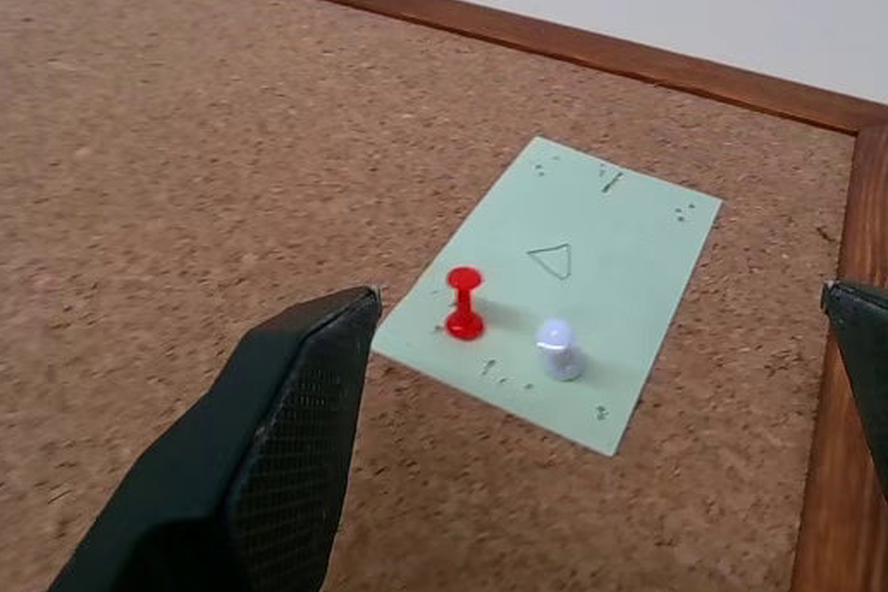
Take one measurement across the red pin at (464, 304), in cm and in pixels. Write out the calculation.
Physical size ≈ 1.4 cm
Edges: (464, 267), (464, 339)
Size in the image = 339 − 267 = 72 px
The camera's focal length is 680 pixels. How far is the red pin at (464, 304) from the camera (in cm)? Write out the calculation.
Depth = focal length × physical size / size in the image = 680 × 1.4 / 72 = 13.2 cm
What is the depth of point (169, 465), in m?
0.06
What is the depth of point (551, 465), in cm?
11.3
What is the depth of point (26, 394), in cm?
11.7
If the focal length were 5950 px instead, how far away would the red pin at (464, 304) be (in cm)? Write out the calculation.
Depth = focal length × physical size / size in the image = 5950 × 1.4 / 72 = 115.7 cm
